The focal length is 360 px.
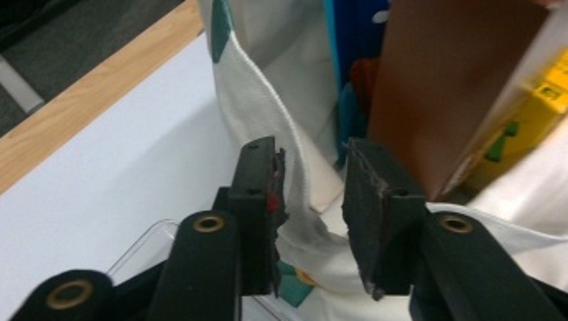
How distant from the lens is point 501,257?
0.064 metres

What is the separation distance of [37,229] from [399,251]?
1.001ft

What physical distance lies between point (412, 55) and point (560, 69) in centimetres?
8.7

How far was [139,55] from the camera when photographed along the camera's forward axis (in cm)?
41.1

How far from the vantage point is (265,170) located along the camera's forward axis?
0.285 ft

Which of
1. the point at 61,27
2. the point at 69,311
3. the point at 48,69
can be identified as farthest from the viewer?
the point at 61,27

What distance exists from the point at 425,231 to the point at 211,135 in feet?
0.844

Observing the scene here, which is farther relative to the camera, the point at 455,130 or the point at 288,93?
the point at 288,93

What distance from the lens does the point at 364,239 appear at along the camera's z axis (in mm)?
91

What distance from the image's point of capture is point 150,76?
1.183 ft

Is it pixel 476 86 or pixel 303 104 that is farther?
pixel 303 104

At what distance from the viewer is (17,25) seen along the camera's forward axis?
5.058ft

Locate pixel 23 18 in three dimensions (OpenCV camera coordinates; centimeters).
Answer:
(-116.2, -63.3, 155.7)

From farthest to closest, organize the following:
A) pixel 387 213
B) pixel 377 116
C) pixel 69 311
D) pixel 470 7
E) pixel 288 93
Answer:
1. pixel 288 93
2. pixel 377 116
3. pixel 470 7
4. pixel 387 213
5. pixel 69 311

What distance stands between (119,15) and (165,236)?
1525 millimetres

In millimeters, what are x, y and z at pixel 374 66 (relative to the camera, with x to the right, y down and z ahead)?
(50, -52, 199)

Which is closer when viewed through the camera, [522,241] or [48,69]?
[522,241]

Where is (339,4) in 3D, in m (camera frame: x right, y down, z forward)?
(0.025, -0.071, 0.162)

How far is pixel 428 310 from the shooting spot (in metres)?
0.075

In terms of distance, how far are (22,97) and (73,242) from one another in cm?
128.6

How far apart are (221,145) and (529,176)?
217 mm

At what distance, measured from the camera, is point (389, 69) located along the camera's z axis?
15.7 cm

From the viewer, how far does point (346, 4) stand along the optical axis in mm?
164
